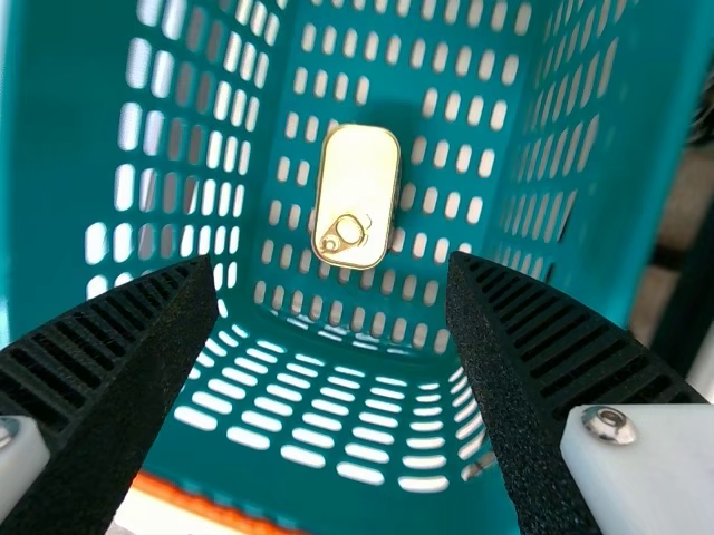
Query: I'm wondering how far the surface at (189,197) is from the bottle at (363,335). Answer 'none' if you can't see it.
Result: none
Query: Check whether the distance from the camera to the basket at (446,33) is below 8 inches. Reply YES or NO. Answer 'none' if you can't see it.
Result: NO
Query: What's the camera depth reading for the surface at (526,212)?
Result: Maybe 10.5 inches.
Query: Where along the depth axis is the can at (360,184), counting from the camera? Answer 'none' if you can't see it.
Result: Around 12.4 inches.
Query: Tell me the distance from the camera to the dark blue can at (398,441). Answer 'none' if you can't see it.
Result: none
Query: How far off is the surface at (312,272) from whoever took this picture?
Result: I'd estimate 15.0 inches.
